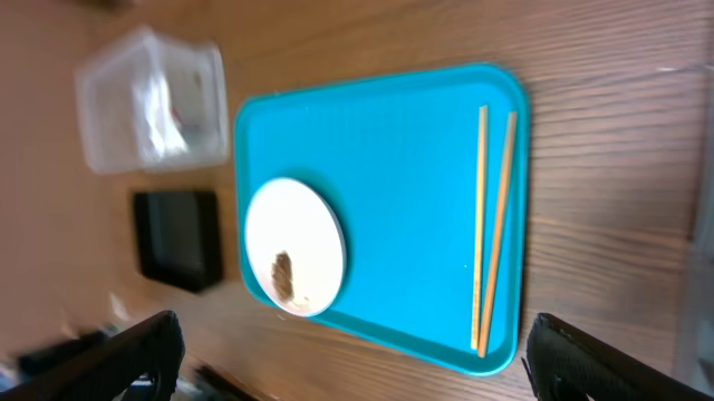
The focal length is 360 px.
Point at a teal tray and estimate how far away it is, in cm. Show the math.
Location: (373, 138)
Opposite edges: (376, 341), (383, 77)
Apparent size = sqrt((383 - 376)^2 + (341 - 77)^2) = 264 px
True size ≈ 31.0 cm
Depth = focal length * true size / apparent size = 360 * 31.0 / 264 = 42.3 cm
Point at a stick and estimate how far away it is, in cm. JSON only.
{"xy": [511, 115], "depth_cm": 32.4}
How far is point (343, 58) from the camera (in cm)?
44.2
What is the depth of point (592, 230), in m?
0.299
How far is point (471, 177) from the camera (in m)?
0.357
